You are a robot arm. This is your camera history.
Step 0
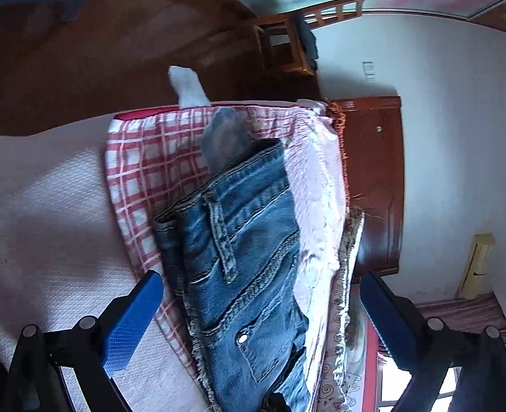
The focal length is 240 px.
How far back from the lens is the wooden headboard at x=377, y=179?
73.0 inches.
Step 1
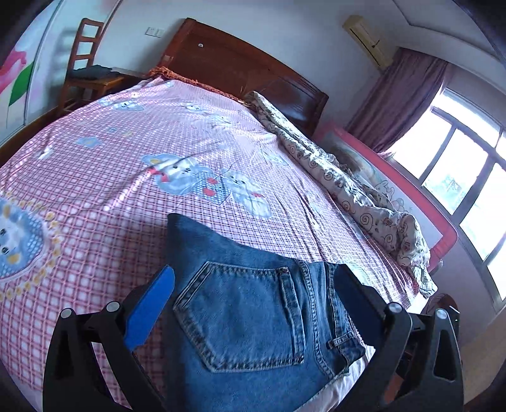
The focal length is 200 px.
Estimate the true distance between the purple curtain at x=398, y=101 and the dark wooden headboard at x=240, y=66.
73.7 inches.
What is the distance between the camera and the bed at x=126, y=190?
9.7 inches.
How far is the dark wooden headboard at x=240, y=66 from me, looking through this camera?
56.3 inches.
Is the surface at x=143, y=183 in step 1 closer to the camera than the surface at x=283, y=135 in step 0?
Yes.
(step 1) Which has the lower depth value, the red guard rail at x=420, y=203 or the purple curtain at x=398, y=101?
The red guard rail.
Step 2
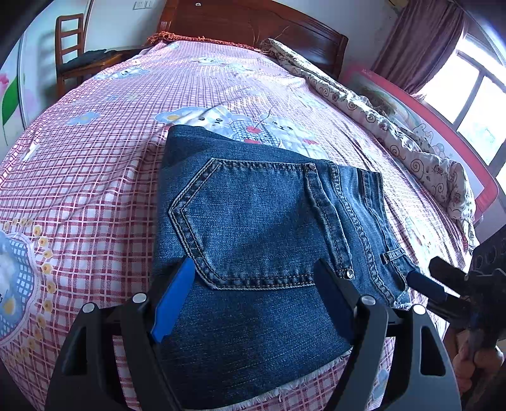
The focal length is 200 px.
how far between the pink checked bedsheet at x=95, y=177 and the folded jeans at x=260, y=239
6.8 inches.
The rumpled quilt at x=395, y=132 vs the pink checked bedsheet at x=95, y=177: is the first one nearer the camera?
No.
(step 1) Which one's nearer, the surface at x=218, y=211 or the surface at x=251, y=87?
The surface at x=218, y=211.
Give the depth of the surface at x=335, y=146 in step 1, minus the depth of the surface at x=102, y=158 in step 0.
65.1 inches.
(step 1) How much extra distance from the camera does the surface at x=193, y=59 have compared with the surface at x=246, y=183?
30.0 inches.
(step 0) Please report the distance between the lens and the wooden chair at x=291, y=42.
41.7 inches.
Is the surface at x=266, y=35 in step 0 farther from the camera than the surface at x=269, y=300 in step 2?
Yes.
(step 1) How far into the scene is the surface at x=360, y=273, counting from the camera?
17.4 inches.
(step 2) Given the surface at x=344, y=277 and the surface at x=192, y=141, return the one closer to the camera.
The surface at x=344, y=277.
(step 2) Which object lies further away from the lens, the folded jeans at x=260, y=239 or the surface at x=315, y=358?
The folded jeans at x=260, y=239.
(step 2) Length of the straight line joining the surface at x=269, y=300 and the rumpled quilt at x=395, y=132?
32.8 inches.
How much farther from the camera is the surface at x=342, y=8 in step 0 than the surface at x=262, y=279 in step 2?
34.6 inches.
